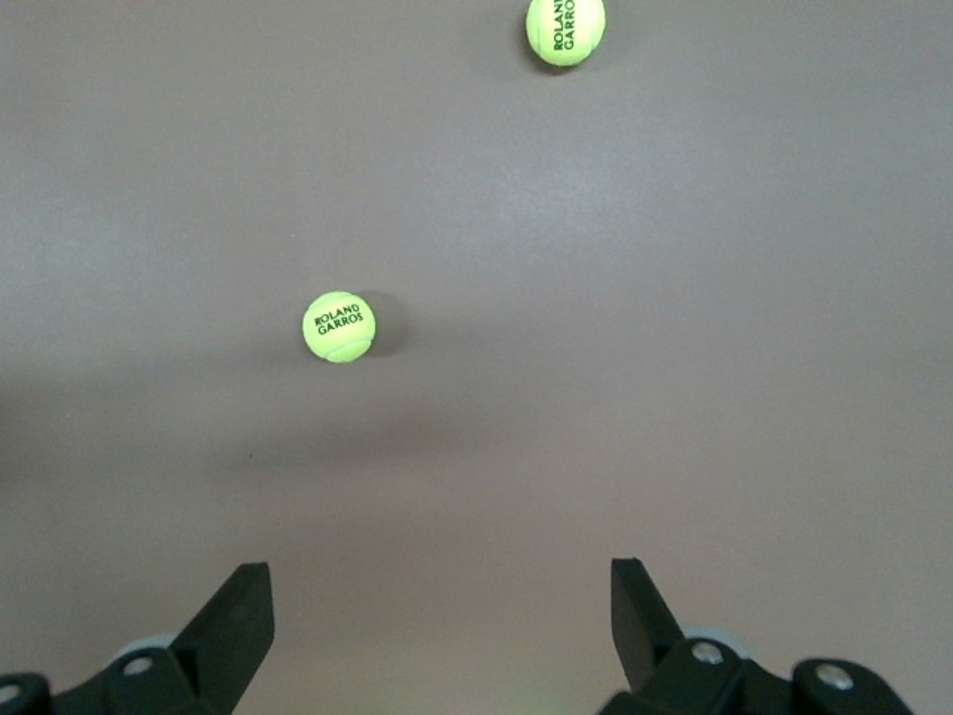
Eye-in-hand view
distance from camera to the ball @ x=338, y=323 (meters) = 0.527
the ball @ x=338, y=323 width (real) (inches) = 2.6
